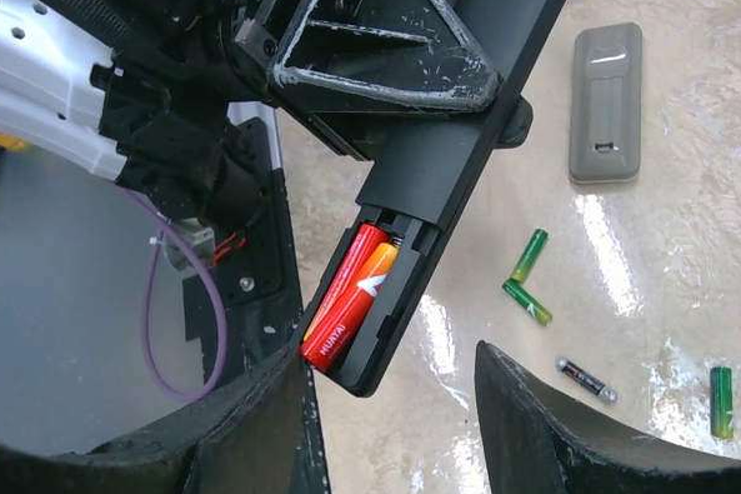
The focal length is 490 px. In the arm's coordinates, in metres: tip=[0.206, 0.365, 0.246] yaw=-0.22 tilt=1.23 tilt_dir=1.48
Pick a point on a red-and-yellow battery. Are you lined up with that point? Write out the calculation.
Red-and-yellow battery: at (346, 317)
Spot straight below the gripper: (388, 353)
Error right in the image ≈ -0.010 m
Error up in the image ≈ 0.010 m
Image right, in the arm's axes = (cos(yaw), sin(yaw)) = (cos(-0.22), sin(-0.22)) = (0.976, -0.218)
Image up, in the arm's axes = (-sin(yaw), cos(yaw)) = (0.218, 0.976)
Move = error right · image right + error up · image up = -0.010 · (0.976, -0.218) + 0.010 · (0.218, 0.976) = (-0.008, 0.012) m
New position = tip + move = (0.206, 0.365) + (-0.008, 0.012) = (0.198, 0.377) m
Length of the move = √((-0.008)² + 0.012²) = 0.014 m
Lined up (within 0.02 m)? 0.014 < 0.02, so yes
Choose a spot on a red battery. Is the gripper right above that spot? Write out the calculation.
Red battery: at (368, 236)
Spot straight below the gripper: (388, 353)
Error right in the image ≈ -0.004 m
Error up in the image ≈ 0.035 m
Image right, in the arm's axes = (cos(yaw), sin(yaw)) = (cos(-0.22), sin(-0.22)) = (0.976, -0.218)
Image up, in the arm's axes = (-sin(yaw), cos(yaw)) = (0.218, 0.976)
Move = error right · image right + error up · image up = -0.004 · (0.976, -0.218) + 0.035 · (0.218, 0.976) = (0.004, 0.035) m
New position = tip + move = (0.206, 0.365) + (0.004, 0.035) = (0.210, 0.400) m
Length of the move = √(0.004² + 0.035²) = 0.035 m
Lined up (within 0.02 m)? 0.035 ≥ 0.02, so no
